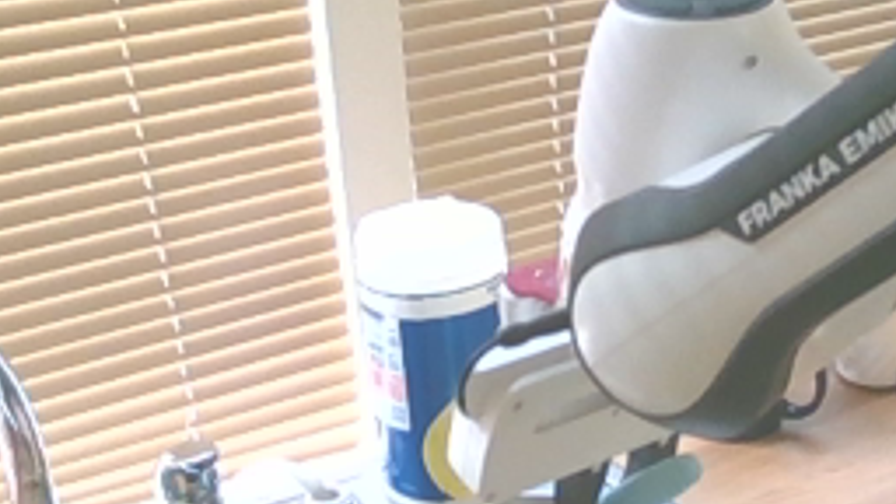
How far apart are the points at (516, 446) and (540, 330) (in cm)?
6.1
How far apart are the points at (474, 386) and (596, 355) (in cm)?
13.3
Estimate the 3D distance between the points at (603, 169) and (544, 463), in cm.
16.5
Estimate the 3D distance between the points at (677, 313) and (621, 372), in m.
0.040
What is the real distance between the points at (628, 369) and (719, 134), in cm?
12.5
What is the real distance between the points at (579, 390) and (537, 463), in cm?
4.4
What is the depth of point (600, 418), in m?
0.706
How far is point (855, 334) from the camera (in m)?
0.550
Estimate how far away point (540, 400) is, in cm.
67.3
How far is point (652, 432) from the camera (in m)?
0.736
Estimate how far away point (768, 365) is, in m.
0.500
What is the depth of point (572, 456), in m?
0.711
